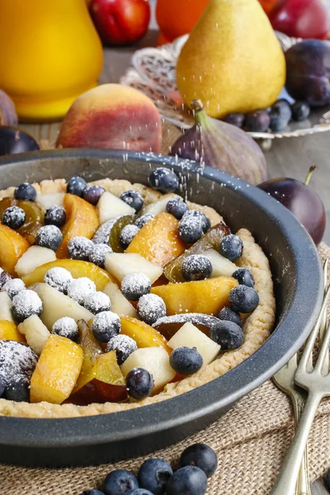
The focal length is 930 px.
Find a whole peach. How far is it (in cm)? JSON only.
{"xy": [112, 120], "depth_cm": 61.5}
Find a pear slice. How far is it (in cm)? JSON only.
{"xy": [58, 306], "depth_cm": 45.4}
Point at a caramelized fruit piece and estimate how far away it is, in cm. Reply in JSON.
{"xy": [74, 271], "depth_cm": 47.8}
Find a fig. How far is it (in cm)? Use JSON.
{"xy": [221, 147], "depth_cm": 58.7}
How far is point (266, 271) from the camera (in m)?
0.491
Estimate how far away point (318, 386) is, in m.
0.455
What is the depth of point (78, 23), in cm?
67.9
